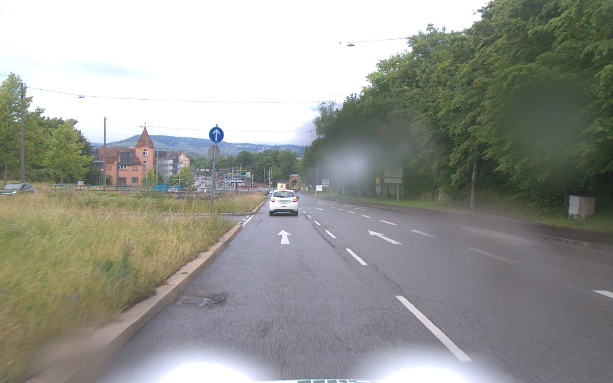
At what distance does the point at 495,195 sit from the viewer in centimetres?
3417

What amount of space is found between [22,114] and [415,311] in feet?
199

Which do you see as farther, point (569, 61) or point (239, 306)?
point (569, 61)

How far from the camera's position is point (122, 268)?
5.85 meters

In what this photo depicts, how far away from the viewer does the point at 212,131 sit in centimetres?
1979

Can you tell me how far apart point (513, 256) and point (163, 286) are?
813cm

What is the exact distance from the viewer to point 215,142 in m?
19.9

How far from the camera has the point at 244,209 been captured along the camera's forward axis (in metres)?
30.2

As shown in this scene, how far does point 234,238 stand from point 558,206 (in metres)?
18.2

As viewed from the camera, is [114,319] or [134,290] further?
[134,290]

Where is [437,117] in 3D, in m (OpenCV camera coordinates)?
(8.73, -4.68, 35.68)

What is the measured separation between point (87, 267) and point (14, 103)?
61.6m

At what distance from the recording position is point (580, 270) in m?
9.87

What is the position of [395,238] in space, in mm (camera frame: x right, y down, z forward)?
(2577, 1472, 15846)

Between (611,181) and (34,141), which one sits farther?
(34,141)

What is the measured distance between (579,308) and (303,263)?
209 inches

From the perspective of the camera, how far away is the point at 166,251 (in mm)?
8884

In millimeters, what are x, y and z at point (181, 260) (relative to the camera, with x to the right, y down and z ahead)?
(-2264, 1201, 8944)

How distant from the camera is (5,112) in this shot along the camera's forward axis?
56.9m

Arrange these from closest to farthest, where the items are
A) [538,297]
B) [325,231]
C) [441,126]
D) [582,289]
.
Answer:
[538,297], [582,289], [325,231], [441,126]

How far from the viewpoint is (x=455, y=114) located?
33.1 metres

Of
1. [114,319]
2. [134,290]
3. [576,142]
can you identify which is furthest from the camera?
[576,142]

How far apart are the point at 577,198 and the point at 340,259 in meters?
17.0
